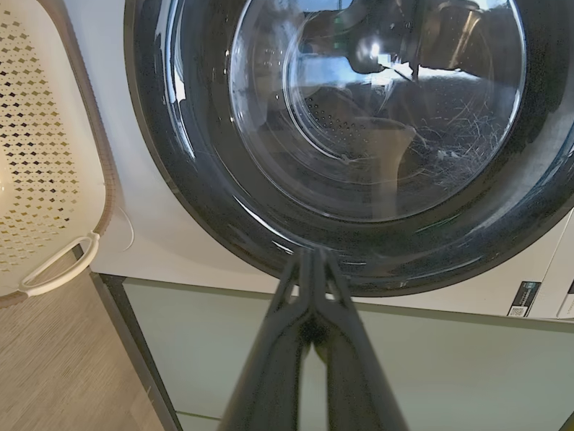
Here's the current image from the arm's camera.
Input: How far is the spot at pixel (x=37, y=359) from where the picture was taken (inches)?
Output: 22.2 in
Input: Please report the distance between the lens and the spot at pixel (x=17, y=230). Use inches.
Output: 17.9 in
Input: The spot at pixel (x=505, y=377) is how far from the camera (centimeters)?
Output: 52.9 cm
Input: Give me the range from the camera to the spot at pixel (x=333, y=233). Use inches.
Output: 17.3 in
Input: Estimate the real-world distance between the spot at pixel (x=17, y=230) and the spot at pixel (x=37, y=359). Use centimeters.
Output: 23.4 cm
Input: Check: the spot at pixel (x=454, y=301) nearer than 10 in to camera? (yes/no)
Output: no
